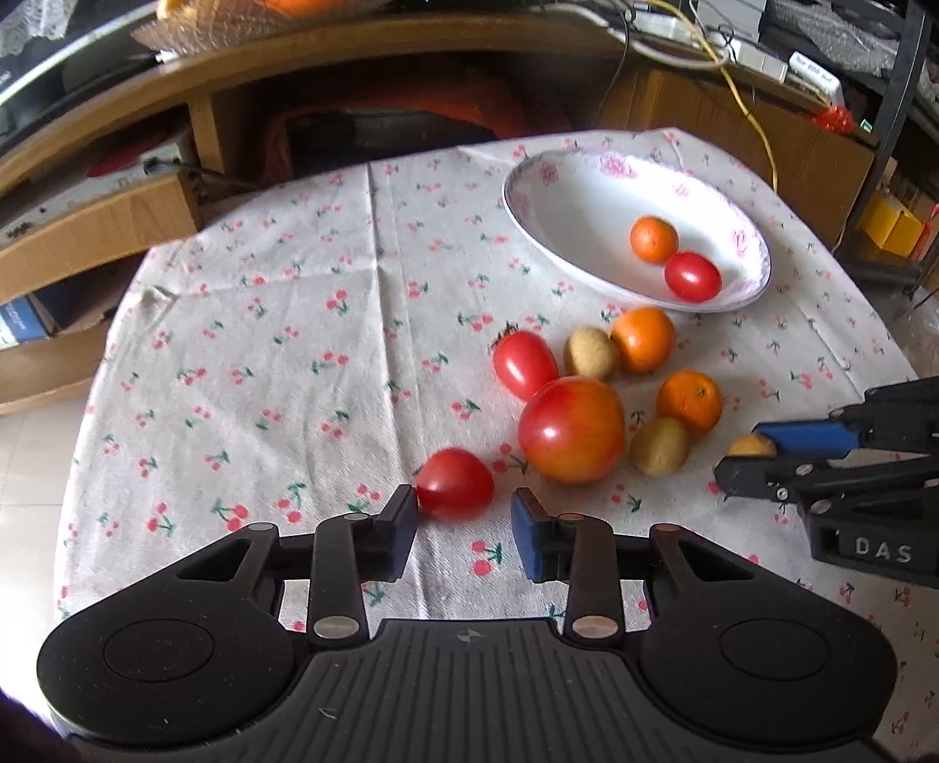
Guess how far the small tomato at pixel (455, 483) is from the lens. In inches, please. Roughly 5.5in.
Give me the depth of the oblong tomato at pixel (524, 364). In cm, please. It's 18.2cm away.
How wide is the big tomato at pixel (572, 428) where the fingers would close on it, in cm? I'd say 4.0cm.
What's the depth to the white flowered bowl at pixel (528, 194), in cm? The white flowered bowl at pixel (528, 194) sits about 25.9cm away.
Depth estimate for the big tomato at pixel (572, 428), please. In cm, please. It's 14.9cm away.
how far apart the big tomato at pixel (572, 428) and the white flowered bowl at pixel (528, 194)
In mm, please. Roughly 179mm.
